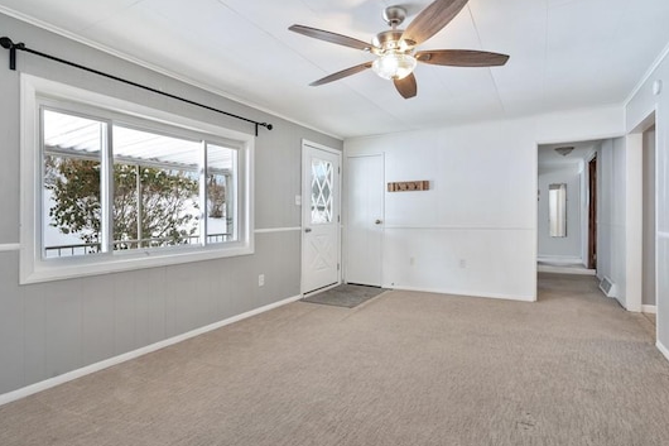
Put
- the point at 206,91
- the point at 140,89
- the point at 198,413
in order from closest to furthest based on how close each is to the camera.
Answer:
the point at 198,413 < the point at 140,89 < the point at 206,91

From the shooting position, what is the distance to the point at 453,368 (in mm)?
2646

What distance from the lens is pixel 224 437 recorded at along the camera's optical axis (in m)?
1.89

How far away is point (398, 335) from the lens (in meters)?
3.38

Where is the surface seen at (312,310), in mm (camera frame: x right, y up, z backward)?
(-253, -1029, -4295)

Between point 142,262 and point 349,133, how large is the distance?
3523 mm

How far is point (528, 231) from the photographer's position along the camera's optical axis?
4610 millimetres

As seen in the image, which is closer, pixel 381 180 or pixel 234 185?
pixel 234 185

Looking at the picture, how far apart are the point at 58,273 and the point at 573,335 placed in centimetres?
421

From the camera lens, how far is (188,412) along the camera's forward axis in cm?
213

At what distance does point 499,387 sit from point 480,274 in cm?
274

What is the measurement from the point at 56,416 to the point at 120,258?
115cm

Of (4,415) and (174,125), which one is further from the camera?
(174,125)

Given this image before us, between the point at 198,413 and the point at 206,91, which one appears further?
the point at 206,91

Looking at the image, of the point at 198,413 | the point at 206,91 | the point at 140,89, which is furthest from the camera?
the point at 206,91

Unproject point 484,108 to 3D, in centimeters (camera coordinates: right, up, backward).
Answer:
(177, 136, -415)

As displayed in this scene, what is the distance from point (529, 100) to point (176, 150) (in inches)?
147

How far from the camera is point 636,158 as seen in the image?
3961 millimetres

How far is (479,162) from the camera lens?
4884mm

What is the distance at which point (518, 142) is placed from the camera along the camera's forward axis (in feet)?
15.2

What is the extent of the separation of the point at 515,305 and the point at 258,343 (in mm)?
3141

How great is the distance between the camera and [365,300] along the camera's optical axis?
478 centimetres

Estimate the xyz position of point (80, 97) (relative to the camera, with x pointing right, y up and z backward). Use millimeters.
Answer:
(-1792, 886, -2608)
